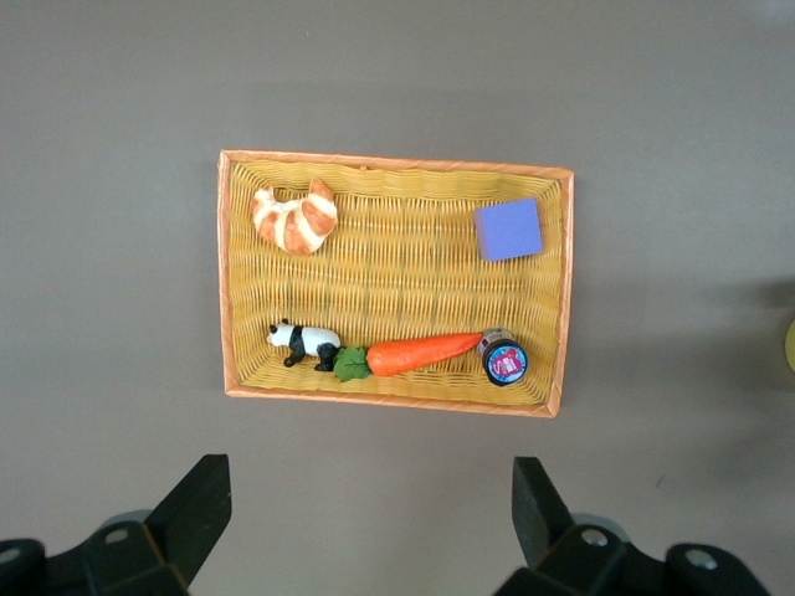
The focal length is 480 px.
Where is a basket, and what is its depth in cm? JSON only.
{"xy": [399, 272], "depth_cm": 60.3}
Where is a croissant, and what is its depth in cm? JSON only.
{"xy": [299, 224], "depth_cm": 55.3}
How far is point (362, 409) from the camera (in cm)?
63.3
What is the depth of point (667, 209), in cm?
58.8
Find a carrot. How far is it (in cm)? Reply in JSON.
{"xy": [390, 359], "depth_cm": 58.7}
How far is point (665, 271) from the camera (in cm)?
59.8
